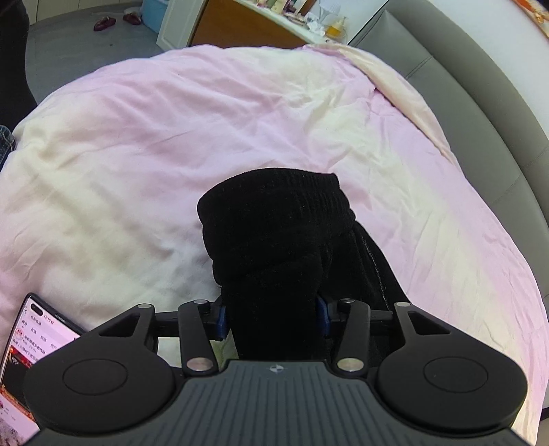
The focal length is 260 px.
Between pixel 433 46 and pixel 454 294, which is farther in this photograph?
pixel 433 46

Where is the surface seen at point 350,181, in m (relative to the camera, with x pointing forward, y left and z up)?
(0.351, -0.106, 0.064)

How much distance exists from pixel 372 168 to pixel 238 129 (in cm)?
23.4

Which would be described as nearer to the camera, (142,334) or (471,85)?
(142,334)

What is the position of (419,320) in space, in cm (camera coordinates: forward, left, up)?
(7.9, -5.3, -3.5)

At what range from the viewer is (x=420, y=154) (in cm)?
53.4

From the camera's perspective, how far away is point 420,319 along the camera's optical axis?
0.260 ft

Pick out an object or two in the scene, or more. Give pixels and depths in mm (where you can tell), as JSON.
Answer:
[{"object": "pink bed cover", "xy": [154, 137], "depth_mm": 229}, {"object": "phone", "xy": [31, 329]}, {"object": "grey padded headboard", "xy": [480, 102]}]

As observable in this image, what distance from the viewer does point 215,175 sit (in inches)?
9.79

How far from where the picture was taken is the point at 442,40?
68.6 cm

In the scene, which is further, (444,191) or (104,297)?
(444,191)

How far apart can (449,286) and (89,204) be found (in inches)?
19.86

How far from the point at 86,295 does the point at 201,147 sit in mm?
185

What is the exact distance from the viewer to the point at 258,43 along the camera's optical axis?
941 mm

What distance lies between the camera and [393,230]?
0.349m

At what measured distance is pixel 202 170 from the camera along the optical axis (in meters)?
0.243

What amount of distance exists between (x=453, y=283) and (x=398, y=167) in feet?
0.800

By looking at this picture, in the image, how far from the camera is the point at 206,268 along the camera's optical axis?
0.664ft
